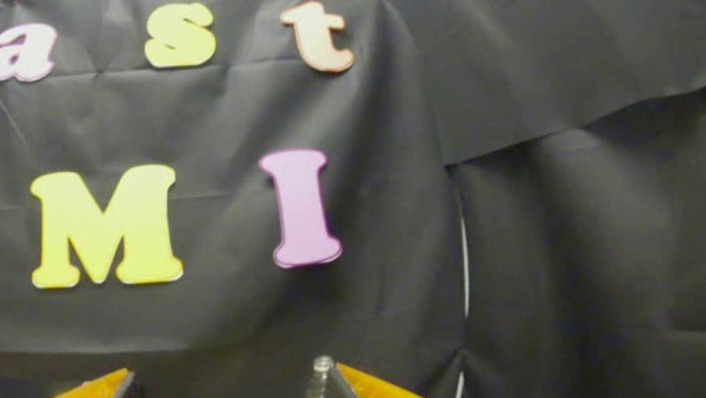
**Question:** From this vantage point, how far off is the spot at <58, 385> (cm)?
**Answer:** It's roughly 55.0 centimetres from the lens.

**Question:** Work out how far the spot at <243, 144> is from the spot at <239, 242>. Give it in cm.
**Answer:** roughly 28.7 centimetres

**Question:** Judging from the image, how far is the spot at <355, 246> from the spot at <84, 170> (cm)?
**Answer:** I get 71.3 centimetres.

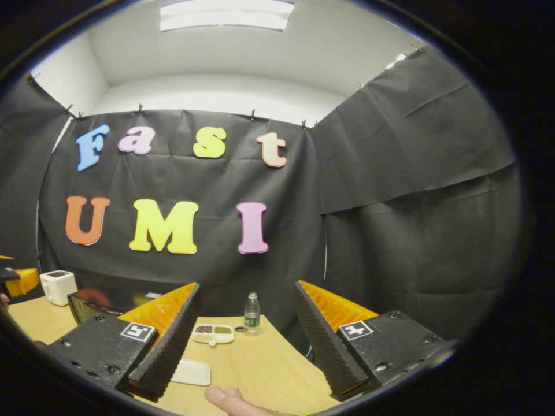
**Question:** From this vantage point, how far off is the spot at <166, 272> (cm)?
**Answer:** It's roughly 76.7 centimetres from the lens.

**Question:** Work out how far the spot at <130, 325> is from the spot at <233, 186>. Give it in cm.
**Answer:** roughly 104.4 centimetres

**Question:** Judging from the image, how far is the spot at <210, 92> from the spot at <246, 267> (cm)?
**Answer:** I get 163.4 centimetres.

